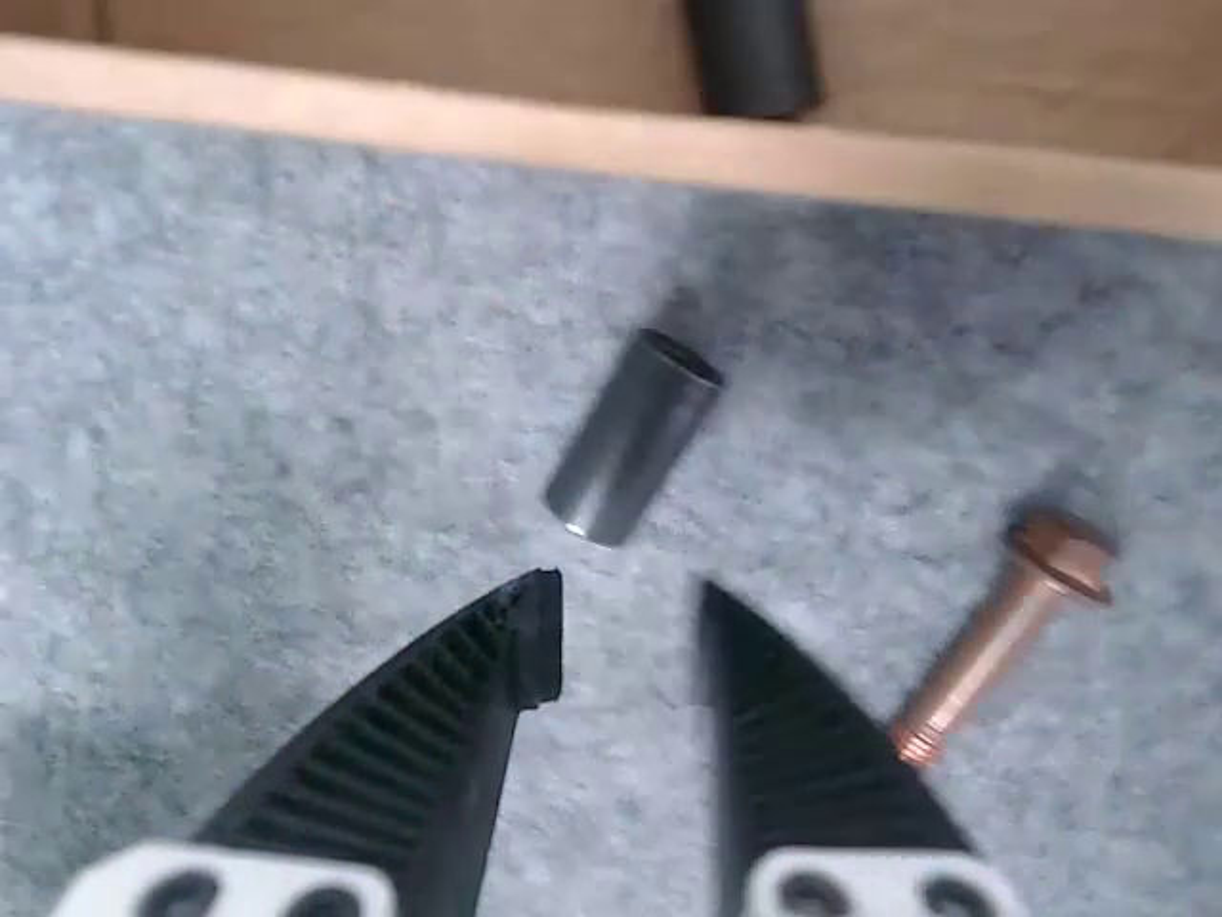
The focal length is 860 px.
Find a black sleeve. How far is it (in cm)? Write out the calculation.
Position in the image: (631, 440)
Edge pixels: (578, 533), (687, 345)
Apparent size = √((687 − 578)² + (533 − 345)²) = 217 px
True size ≈ 3.7 cm
Distance from the camera = focal length × true size ÷ apparent size = 860 × 3.7 ÷ 217 = 14.7 cm
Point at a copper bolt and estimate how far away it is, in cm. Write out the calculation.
Position in the image: (993, 639)
Edge pixels: (897, 711), (1096, 533)
Apparent size = √((1096 − 897)² + (711 − 533)²) = 267 px
True size ≈ 5.1 cm
Distance from the camera = focal length × true size ÷ apparent size = 860 × 5.1 ÷ 267 = 16.4 cm
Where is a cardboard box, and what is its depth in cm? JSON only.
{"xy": [575, 146], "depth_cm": 7.6}
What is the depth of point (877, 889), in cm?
7.4
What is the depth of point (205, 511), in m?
0.165
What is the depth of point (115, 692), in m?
0.179
